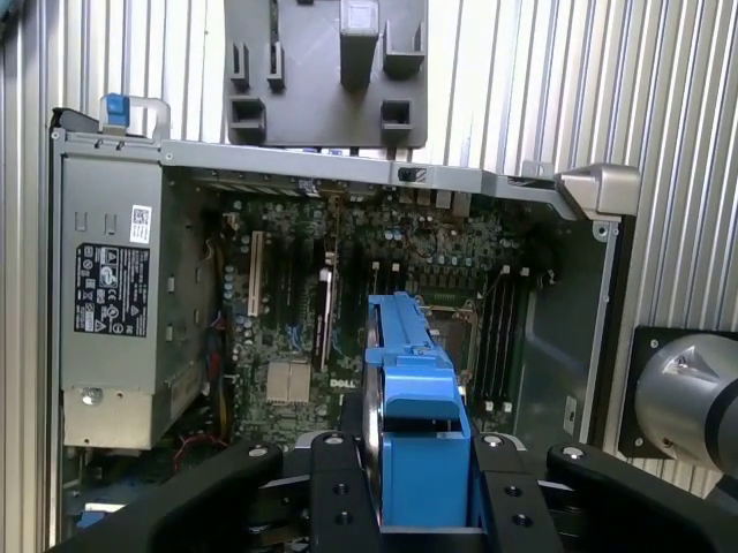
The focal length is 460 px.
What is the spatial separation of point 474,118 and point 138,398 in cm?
40.7

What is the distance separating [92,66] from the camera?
0.46m

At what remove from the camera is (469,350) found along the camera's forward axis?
0.49m

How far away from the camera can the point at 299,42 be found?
0.46 metres

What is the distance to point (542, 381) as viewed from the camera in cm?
45.2

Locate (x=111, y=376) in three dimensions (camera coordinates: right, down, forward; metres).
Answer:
(-0.187, 0.068, 0.327)

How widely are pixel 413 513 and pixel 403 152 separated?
414 millimetres

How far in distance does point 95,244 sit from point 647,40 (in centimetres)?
56.1

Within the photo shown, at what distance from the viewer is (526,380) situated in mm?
488

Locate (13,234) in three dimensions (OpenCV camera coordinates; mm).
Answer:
(-373, -50, 471)

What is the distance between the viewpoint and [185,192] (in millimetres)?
357

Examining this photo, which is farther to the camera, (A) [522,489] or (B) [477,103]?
(B) [477,103]

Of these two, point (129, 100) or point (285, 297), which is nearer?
point (129, 100)

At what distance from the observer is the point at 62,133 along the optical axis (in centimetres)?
30.1

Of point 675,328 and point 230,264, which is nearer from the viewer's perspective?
point 230,264

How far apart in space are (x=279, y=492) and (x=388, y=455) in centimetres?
2.7

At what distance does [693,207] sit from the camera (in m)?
0.51

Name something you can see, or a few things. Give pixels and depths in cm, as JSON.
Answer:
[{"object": "blue carrier", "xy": [420, 403], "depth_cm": 11.1}]
